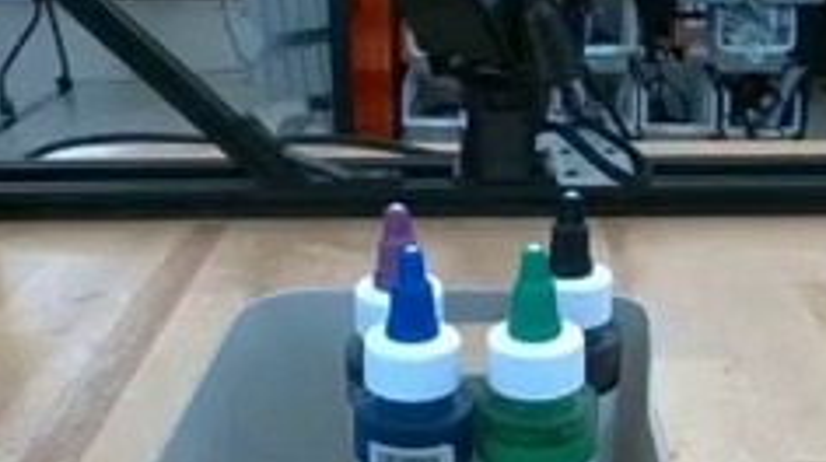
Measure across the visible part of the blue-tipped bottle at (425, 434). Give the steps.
Physical span ≈ 3.3 cm
Edges: (355, 434), (470, 434)
Apparent span = 470 - 355 = 115 px
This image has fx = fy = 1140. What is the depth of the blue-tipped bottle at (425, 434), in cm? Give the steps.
Distance = focal length * physical span / apparent span = 1140 * 3.3 / 115 = 32.7 cm
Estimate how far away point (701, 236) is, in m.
0.680
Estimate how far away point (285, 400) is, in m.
0.399
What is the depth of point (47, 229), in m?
0.712
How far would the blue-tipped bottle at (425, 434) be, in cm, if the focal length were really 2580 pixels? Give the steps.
Distance = focal length * physical span / apparent span = 2580 * 3.3 / 115 = 74.0 cm
